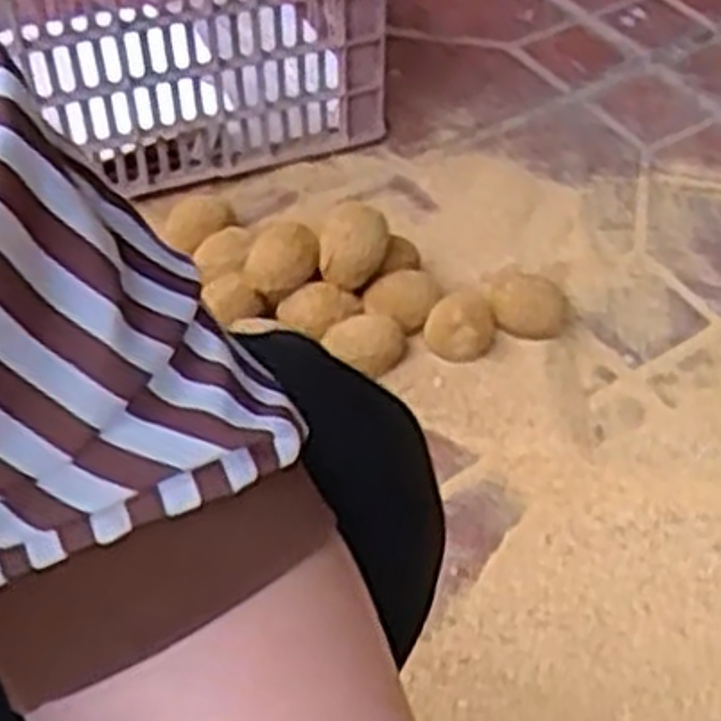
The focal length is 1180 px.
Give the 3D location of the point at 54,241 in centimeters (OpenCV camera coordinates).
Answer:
(-6.4, -2.5, 25.7)

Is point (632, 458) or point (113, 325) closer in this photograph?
point (113, 325)

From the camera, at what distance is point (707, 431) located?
2.770 ft

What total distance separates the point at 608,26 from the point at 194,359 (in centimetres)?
101.5

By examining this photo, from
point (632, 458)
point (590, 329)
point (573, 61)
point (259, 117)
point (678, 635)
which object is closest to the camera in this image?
point (678, 635)

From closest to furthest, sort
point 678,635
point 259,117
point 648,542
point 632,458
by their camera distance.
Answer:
point 678,635
point 648,542
point 632,458
point 259,117

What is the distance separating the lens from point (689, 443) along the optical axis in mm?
830

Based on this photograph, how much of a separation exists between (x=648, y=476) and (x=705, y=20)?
1.999 ft

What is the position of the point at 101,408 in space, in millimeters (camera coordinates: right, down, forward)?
(-56, 10, 266)

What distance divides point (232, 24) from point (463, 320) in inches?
12.55

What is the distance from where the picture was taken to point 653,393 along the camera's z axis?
2.907 feet

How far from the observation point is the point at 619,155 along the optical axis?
1074 millimetres

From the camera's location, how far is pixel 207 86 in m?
1.015

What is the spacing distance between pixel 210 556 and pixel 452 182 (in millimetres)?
797

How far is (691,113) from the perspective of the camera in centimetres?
109.7

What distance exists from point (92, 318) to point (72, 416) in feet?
0.071

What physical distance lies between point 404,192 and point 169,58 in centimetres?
22.7

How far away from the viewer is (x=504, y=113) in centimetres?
111.1

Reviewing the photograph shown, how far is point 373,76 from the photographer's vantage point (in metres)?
1.028

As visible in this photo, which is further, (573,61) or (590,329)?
(573,61)

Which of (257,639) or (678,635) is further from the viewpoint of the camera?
(678,635)

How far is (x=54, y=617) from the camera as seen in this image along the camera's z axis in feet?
0.898

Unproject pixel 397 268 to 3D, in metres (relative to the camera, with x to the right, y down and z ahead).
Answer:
(0.029, -0.072, 0.920)
